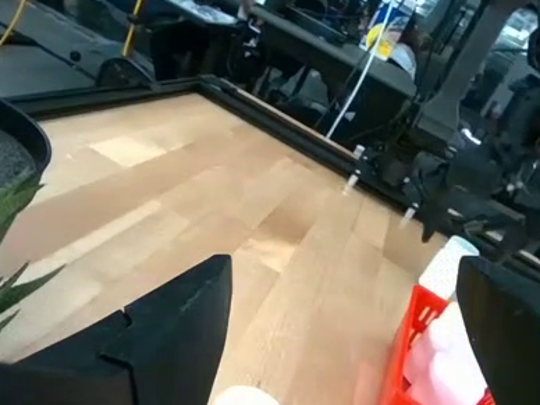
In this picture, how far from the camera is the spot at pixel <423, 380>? That's 0.335 m.
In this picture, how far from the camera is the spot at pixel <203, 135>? That's 0.657 m.
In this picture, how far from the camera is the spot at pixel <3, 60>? That's 3.047 m.
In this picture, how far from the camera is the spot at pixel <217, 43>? That's 2.366 m.
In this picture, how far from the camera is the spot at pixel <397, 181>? That's 0.753 m.
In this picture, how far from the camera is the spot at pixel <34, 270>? That's 0.310 m.
